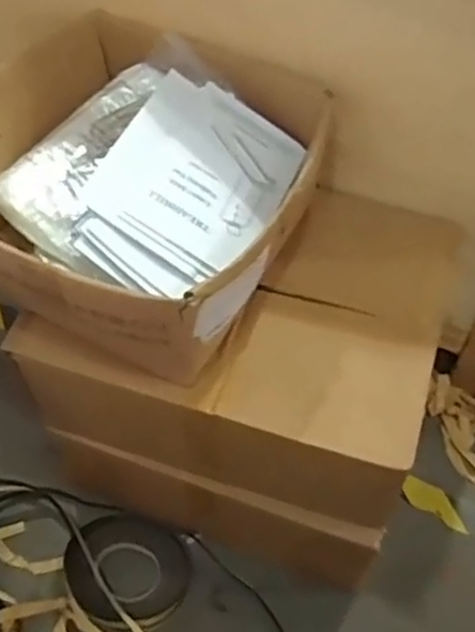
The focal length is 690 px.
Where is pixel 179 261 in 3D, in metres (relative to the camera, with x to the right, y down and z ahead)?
(-0.059, -0.055, 0.702)

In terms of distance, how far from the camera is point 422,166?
85.2cm

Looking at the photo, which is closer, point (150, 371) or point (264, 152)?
point (150, 371)

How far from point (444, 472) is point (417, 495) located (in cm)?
5.6

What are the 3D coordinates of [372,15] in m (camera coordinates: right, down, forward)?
(0.140, -0.311, 0.734)

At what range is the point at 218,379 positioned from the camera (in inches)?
29.32

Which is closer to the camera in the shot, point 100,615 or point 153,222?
point 153,222

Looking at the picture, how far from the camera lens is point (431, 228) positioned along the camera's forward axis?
0.905 m

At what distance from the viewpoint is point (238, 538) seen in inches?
35.61

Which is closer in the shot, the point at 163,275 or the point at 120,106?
the point at 163,275

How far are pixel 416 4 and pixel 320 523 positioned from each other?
57.3cm

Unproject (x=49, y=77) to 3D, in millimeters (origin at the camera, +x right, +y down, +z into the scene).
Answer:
(-227, -288, 839)

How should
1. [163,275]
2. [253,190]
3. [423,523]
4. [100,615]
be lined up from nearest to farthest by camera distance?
[163,275] → [253,190] → [100,615] → [423,523]

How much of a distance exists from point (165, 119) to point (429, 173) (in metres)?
0.329

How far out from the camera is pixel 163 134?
0.748 metres

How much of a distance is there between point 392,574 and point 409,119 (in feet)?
1.964

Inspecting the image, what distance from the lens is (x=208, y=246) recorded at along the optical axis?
2.344 feet

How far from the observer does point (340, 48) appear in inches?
30.25

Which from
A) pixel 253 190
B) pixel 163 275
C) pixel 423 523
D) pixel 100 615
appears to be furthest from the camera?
pixel 423 523

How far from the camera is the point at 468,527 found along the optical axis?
0.991 m

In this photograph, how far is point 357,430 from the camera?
705 millimetres

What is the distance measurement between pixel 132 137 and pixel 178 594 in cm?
58.3

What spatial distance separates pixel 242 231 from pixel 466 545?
0.575 m
